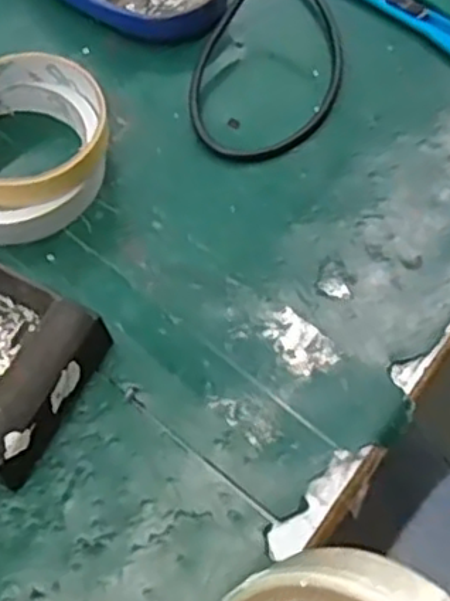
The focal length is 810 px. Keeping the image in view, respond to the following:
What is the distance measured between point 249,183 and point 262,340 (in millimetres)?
85

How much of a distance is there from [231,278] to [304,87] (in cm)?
12.5

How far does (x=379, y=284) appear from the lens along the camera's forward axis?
38.9cm

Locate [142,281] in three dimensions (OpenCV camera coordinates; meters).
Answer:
(-0.040, -0.010, 0.387)

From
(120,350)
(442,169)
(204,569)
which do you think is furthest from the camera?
(442,169)

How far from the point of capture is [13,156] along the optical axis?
0.422 meters

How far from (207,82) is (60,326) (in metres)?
0.172

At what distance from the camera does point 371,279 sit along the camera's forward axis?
0.390 meters

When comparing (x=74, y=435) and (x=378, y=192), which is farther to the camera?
(x=378, y=192)

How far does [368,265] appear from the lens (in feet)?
1.290

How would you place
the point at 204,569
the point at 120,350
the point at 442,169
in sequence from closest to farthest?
the point at 204,569 < the point at 120,350 < the point at 442,169

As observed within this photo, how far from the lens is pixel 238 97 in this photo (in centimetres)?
43.6

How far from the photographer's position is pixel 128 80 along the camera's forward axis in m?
0.440

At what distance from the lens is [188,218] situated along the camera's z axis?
401 millimetres

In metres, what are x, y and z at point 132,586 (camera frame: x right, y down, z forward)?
(-0.037, 0.109, 0.330)

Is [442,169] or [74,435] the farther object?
[442,169]

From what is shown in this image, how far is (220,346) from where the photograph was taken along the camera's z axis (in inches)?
14.71

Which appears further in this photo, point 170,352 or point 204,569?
point 170,352

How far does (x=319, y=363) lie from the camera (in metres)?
0.371

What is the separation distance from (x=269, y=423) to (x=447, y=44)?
0.767ft

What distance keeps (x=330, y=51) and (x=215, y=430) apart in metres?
0.224

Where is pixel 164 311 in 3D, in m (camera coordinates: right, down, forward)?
(-0.028, 0.004, 0.380)

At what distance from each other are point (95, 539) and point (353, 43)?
0.293 m
